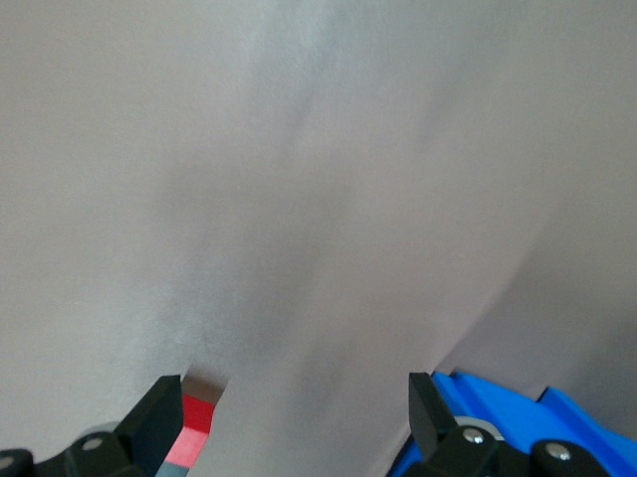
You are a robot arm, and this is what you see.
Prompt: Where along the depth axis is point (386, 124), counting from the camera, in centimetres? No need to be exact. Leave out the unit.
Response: 28

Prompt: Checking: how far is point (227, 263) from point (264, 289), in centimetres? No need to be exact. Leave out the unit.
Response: 4

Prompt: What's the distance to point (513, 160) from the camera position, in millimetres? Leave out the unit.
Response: 301

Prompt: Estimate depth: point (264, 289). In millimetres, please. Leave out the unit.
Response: 306

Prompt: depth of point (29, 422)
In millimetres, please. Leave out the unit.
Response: 312

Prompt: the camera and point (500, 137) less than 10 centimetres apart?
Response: Nope

